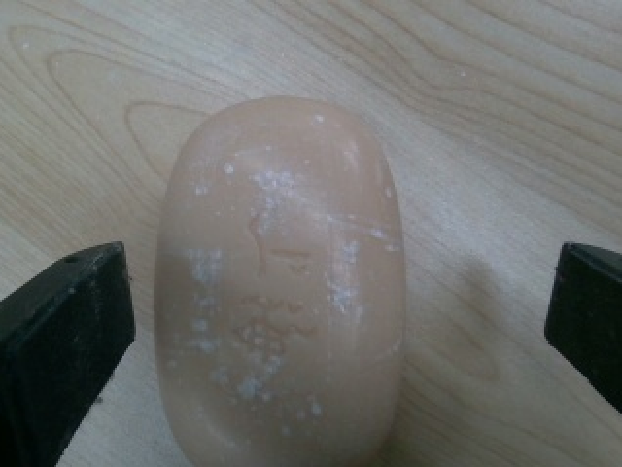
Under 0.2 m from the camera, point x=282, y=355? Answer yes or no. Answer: Yes
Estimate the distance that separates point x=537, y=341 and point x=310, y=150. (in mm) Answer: 78
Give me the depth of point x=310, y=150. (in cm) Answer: 9.2
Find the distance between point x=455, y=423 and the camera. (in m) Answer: 0.109
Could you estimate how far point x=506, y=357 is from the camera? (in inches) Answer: 4.4
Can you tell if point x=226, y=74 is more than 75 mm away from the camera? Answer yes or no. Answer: Yes
